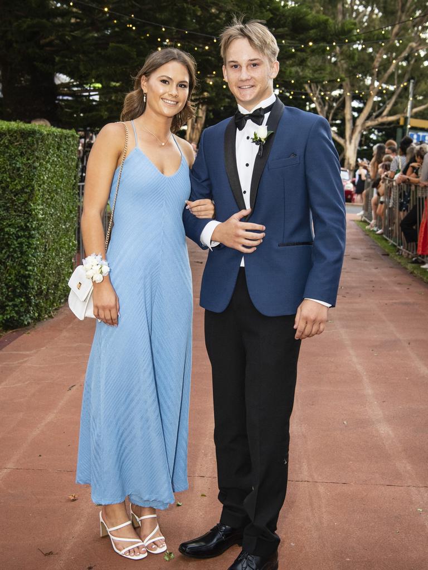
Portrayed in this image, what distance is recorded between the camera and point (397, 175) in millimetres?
13156

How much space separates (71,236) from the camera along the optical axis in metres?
8.52

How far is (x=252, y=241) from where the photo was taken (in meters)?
2.91

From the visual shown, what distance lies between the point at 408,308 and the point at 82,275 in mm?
6260

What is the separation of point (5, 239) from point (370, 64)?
35.9 m

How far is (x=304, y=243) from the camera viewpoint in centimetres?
297

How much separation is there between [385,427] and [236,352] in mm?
2033

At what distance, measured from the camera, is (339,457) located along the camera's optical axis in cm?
423

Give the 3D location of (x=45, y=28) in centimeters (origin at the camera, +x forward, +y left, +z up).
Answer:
(1298, 303, 465)

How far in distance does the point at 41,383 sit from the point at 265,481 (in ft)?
9.83

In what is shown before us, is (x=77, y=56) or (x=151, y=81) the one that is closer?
(x=151, y=81)

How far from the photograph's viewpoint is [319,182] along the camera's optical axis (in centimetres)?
285

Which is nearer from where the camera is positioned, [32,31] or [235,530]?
[235,530]

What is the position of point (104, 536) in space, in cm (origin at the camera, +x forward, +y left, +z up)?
(333, 51, -117)

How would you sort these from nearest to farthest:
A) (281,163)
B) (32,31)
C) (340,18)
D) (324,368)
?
(281,163), (324,368), (32,31), (340,18)

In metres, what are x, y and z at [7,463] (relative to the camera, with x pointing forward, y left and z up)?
(4.07, 1.17, -1.01)

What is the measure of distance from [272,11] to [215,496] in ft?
38.9

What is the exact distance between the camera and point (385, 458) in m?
4.21

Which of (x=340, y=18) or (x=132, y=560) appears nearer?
(x=132, y=560)

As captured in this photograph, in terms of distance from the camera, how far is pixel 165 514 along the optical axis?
357 cm

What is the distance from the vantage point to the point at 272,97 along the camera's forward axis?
311 centimetres

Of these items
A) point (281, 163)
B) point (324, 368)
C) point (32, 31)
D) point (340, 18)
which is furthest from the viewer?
point (340, 18)

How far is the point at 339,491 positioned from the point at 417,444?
34.8 inches
